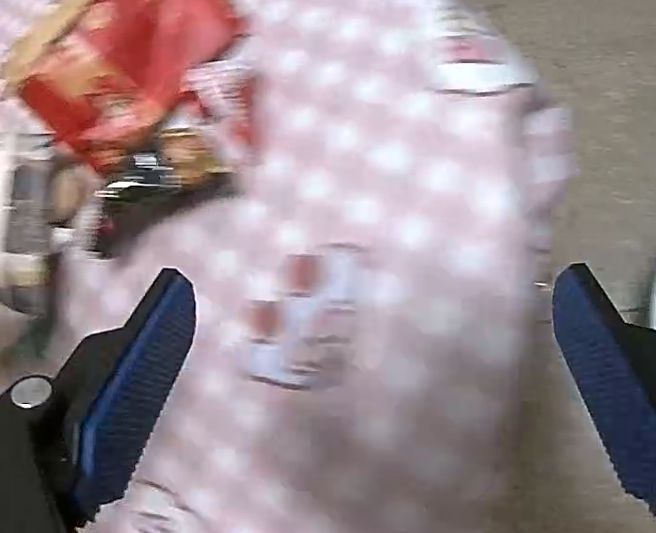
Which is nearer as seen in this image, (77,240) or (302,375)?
(302,375)

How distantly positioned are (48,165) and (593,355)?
0.283 metres

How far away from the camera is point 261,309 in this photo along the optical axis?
0.243 m

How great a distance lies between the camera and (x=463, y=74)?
222 mm

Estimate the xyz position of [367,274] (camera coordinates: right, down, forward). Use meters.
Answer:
(0.015, 0.003, 0.225)

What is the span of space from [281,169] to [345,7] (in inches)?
3.35

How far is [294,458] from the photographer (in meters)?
0.224

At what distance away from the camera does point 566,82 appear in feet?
2.965

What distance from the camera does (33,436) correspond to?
0.240 ft

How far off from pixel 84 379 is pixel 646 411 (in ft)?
0.274

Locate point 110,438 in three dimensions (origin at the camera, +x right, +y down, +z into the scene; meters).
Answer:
(-0.032, 0.027, 0.080)

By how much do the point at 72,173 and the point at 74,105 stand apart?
46mm

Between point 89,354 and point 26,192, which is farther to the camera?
point 26,192

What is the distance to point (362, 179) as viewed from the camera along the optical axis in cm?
23.4

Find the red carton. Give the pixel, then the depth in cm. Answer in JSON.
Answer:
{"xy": [132, 71], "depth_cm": 27.2}

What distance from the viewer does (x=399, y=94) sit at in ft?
0.768

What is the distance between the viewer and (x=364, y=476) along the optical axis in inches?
8.28

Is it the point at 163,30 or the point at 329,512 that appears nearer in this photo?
the point at 329,512
